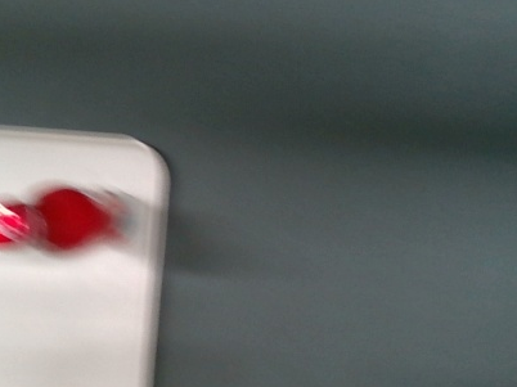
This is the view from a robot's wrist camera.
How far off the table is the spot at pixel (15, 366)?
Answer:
0.000 m
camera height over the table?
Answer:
0.410 m
